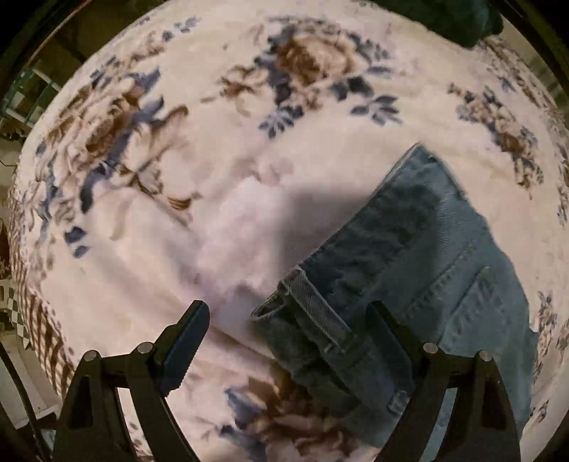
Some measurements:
<question>The waistband seen at [313, 320] or the flowered blanket seen at [213, 220], which one's closer?</question>
<answer>the waistband</answer>
<question>Estimate the camera's range to the spot at pixel [449, 132].</question>
<answer>approximately 17.5 centimeters</answer>
<question>I'd like the distance from the camera to the spot at pixel [293, 111].</question>
<answer>approximately 17.4 centimeters</answer>
<question>Estimate the distance that separates the waistband seen at [313, 320] and the spot at pixel [181, 408].</question>
<answer>approximately 17.4 centimeters</answer>
